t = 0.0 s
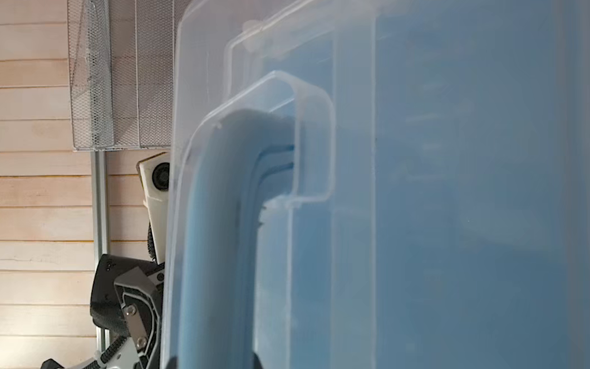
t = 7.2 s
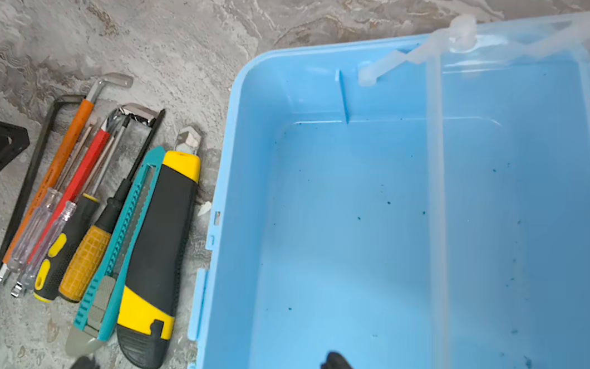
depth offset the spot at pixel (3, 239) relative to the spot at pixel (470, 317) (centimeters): 7
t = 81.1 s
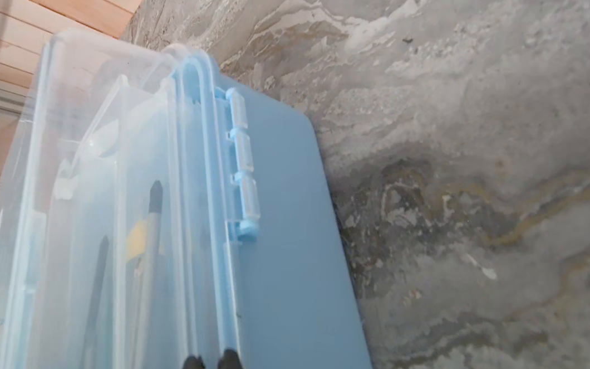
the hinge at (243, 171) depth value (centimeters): 12
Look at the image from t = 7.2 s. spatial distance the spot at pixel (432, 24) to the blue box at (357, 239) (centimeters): 15
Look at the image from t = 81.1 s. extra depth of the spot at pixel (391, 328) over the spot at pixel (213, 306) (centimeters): 5
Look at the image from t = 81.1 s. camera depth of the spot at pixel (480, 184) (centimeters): 14
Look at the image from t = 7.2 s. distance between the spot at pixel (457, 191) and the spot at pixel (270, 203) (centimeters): 11
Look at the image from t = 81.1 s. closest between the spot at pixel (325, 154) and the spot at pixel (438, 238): spot at pixel (438, 238)
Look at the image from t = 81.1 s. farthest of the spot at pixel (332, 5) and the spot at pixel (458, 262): spot at pixel (332, 5)
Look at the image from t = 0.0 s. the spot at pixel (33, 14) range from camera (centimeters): 66
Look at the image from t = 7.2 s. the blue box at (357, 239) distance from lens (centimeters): 25
